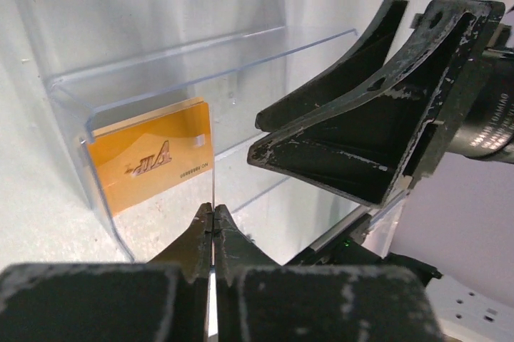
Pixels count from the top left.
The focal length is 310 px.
How much does the orange-gold credit card at (x=151, y=151) measure along its longest side? [inches]
About 3.2 in.
